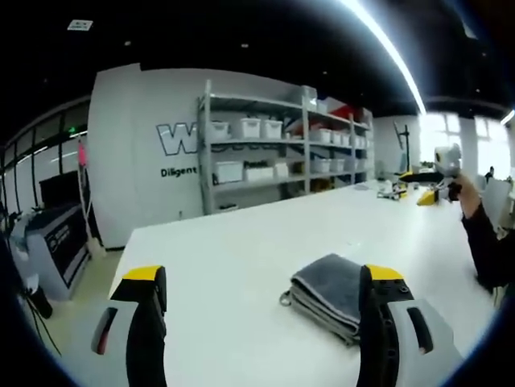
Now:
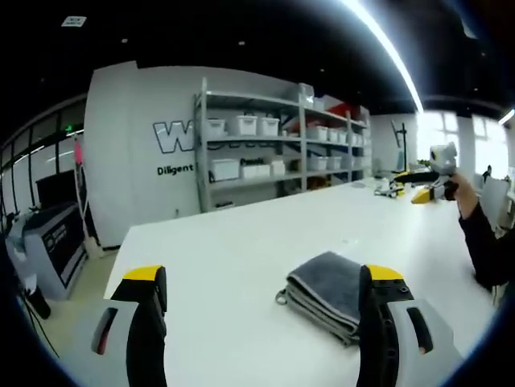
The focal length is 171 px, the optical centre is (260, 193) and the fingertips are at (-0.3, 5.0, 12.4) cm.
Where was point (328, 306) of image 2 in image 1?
[331, 307]
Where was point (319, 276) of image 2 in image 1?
[323, 279]
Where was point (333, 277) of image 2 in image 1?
[338, 280]
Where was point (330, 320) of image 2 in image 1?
[333, 321]
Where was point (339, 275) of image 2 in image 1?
[344, 277]
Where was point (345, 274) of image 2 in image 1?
[348, 276]
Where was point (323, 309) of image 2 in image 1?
[326, 310]
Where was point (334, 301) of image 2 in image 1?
[337, 303]
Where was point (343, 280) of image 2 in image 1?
[347, 282]
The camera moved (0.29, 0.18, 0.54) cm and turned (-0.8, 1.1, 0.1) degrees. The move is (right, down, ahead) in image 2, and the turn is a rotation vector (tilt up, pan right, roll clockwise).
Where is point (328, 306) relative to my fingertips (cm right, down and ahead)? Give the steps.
In image 1: (331, 307)
Lens distortion: too large to triangulate
Depth ≈ 21.5 cm
Right of the camera ≈ 10.9 cm
Down from the camera ≈ 18.3 cm
From the fingertips = (right, down, depth) − fingertips = (10.9, 18.3, 21.5) − (-0.3, 5.0, 12.4) = (11.2, 13.3, 9.1) cm
Between the fingers? no
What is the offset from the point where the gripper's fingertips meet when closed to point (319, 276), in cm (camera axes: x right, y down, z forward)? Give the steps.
In image 1: (323, 279)
Lens distortion: too large to triangulate
Depth ≈ 28.2 cm
Right of the camera ≈ 11.3 cm
Down from the camera ≈ 15.8 cm
From the fingertips = (right, down, depth) − fingertips = (11.3, 15.8, 28.2) − (-0.3, 5.0, 12.4) = (11.6, 10.8, 15.8) cm
Between the fingers? no
